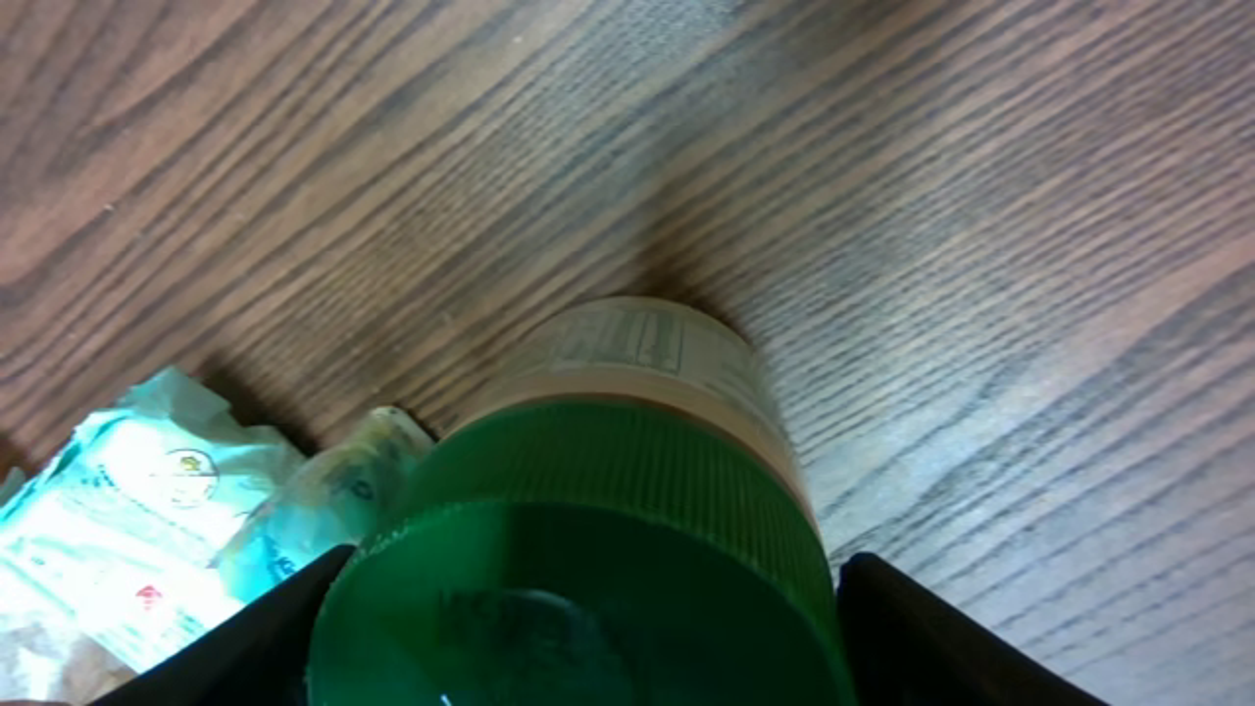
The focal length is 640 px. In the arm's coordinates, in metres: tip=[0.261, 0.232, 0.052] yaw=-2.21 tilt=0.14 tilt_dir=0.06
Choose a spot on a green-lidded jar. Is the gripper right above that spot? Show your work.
Green-lidded jar: at (591, 569)
Spot straight below the gripper: (645, 415)
Offset right in the image ≈ 0.000 m
Offset up in the image ≈ 0.022 m (as if seen from straight overhead; perspective puts the point's pixel below the landing spot)
Image right, in the arm's axes = (cos(yaw), sin(yaw)) = (cos(-2.21), sin(-2.21)) = (-0.597, -0.803)
Image up, in the arm's axes = (-sin(yaw), cos(yaw)) = (0.803, -0.597)
Move = offset right · image right + offset up · image up = 0.000 · (-0.597, -0.803) + 0.022 · (0.803, -0.597) = (0.018, -0.013) m
Goal = tip + move = (0.261, 0.232) + (0.018, -0.013) = (0.279, 0.219) m
Length of the move = √(0.018² + (-0.013)²) = 0.022 m
Lined up (within 0.02 m)? 0.022 ≥ 0.02, so no
